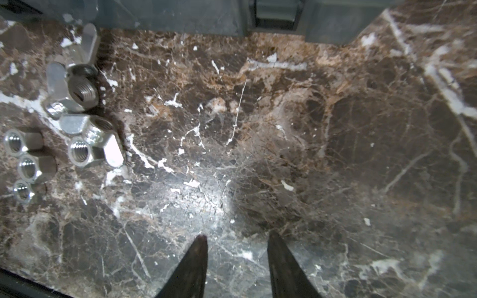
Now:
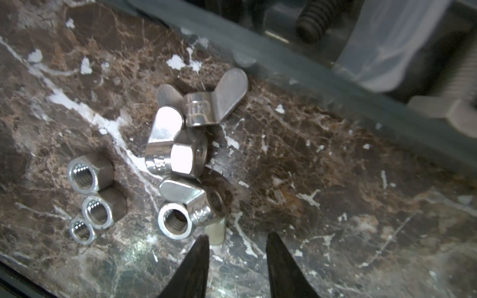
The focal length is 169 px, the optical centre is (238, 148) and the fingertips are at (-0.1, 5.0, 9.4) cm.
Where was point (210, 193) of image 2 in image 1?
[95, 118]
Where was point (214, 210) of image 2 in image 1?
[101, 128]
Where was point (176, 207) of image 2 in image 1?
[77, 139]
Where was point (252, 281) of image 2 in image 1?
[157, 192]
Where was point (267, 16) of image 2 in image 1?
out of view
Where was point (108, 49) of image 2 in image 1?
[25, 51]
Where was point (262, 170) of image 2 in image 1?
[137, 94]
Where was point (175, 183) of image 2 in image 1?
[68, 116]
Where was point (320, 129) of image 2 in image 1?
[163, 48]
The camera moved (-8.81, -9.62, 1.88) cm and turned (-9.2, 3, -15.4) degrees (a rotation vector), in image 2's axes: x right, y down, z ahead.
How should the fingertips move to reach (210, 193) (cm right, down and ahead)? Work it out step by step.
Same point in image 1: (95, 118)
Lens distortion: small
Without the rotation = (95, 118) rotated by (9.2, -3, 15.4) degrees = (88, 44)
Parallax in y = 44 − 193 = -149 px
Pixels from centre = 44 − 148 = -104 px
Depth = (focal length × move down − pixels from centre × move ahead) / parallax = (169 × (-9.62) − (-104) × 1.88) / (-149) = (-1625.78 − (-195.52)) / (-149) = -1430.26 / (-149) = 9.6 cm
Right of the camera ≈ -1.6 cm
Down from the camera ≈ 2.4 cm
Offset = (right, down, depth) − fingertips = (-1.6, 2.4, 9.6) − (-0.1, 5.0, 9.4) = (-1.5, -2.6, 0.2) cm
Is that point where the fingertips would close? no
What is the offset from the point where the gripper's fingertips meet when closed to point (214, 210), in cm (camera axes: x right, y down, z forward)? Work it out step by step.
Same point in image 1: (101, 128)
Lens distortion: small
Without the rotation = (101, 128) rotated by (9.2, -3, 15.4) degrees = (93, 57)
Parallax in y = 57 − 210 = -153 px
Pixels from centre = 57 − 148 = -91 px
Depth = (focal length × move down − pixels from centre × move ahead) / parallax = (169 × (-9.62) − (-91) × 1.88) / (-153) = (-1625.78 − (-171.08)) / (-153) = -1454.7 / (-153) = 9.5 cm
Right of the camera ≈ -1.3 cm
Down from the camera ≈ 3.3 cm
Offset = (right, down, depth) − fingertips = (-1.3, 3.3, 9.5) − (-0.1, 5.0, 9.4) = (-1.2, -1.7, 0.1) cm
Is that point where the fingertips would close? maybe
